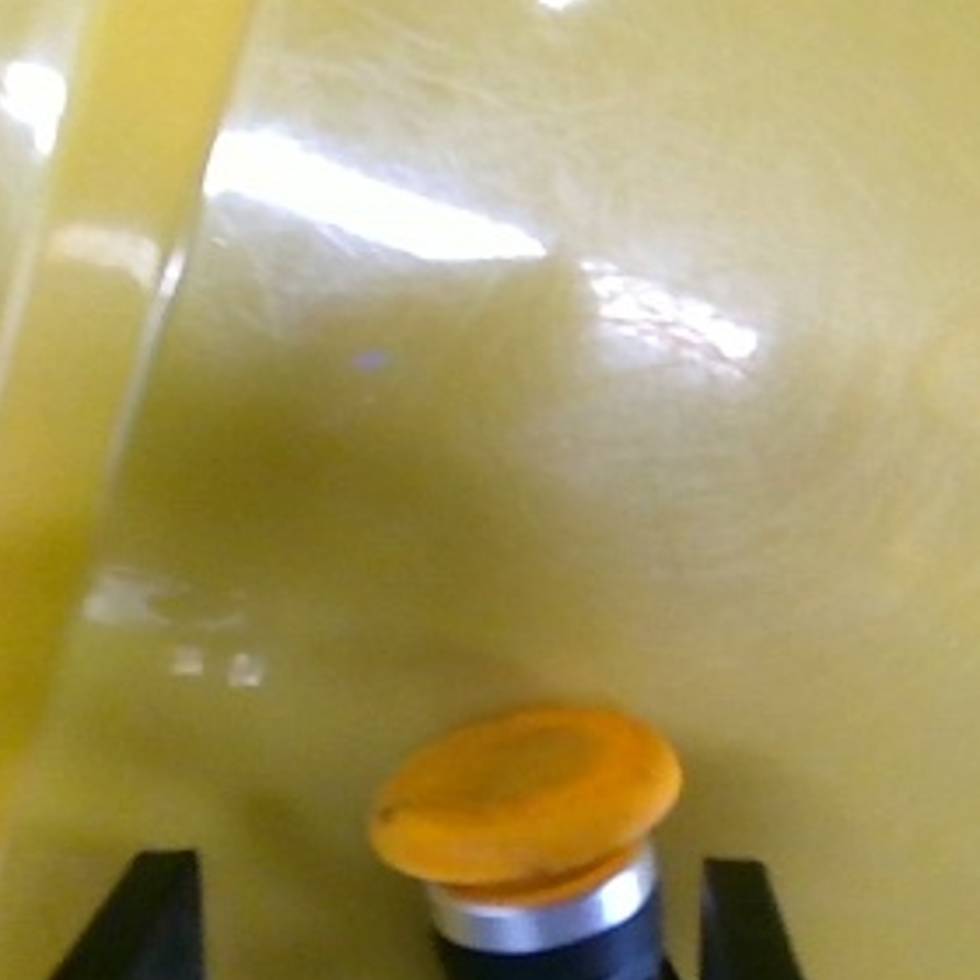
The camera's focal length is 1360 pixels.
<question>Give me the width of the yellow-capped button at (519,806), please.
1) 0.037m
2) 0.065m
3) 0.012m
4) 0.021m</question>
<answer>1</answer>
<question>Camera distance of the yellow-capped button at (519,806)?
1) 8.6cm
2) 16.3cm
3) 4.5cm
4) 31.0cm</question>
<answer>2</answer>
